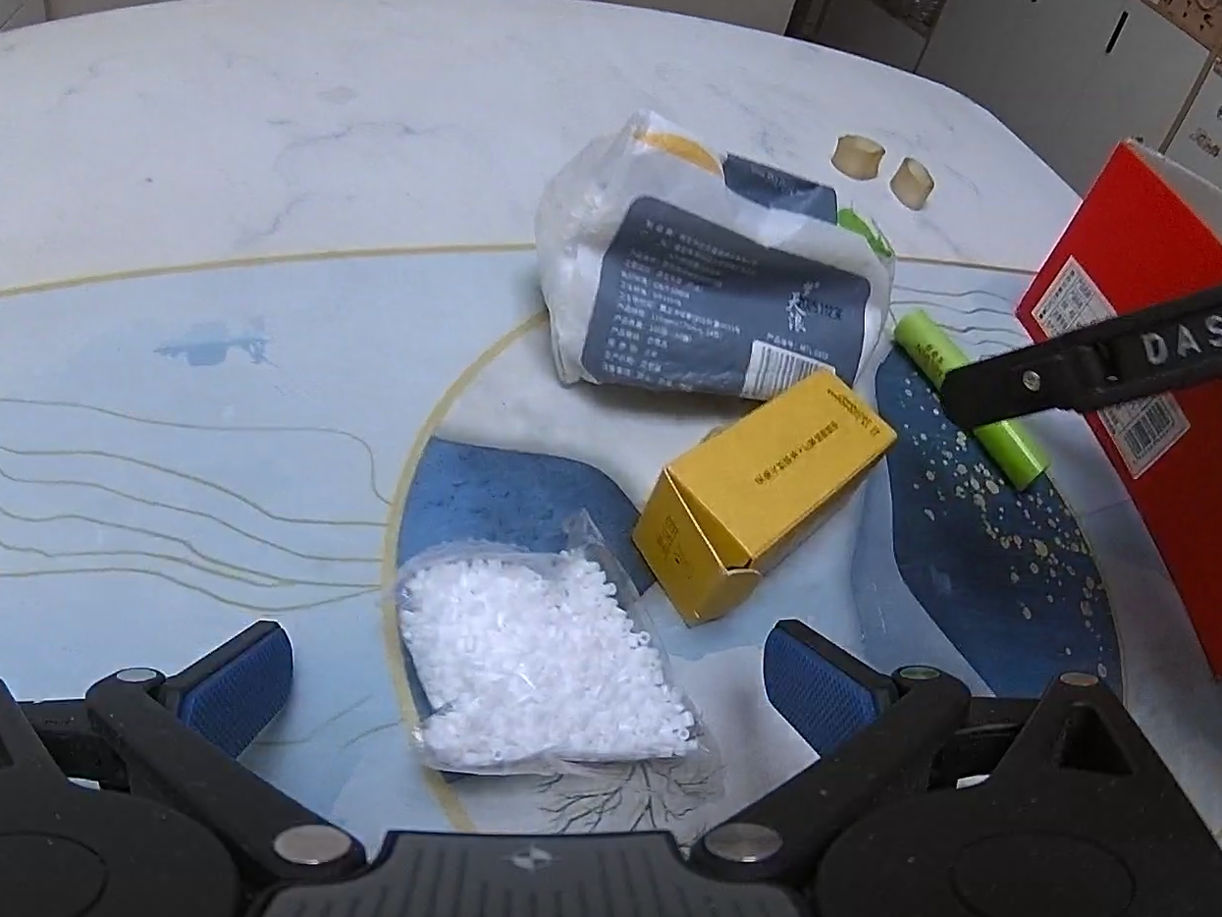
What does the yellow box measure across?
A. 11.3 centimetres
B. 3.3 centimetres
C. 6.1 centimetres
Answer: B.
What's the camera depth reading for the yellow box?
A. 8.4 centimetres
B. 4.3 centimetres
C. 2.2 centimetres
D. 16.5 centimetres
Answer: D.
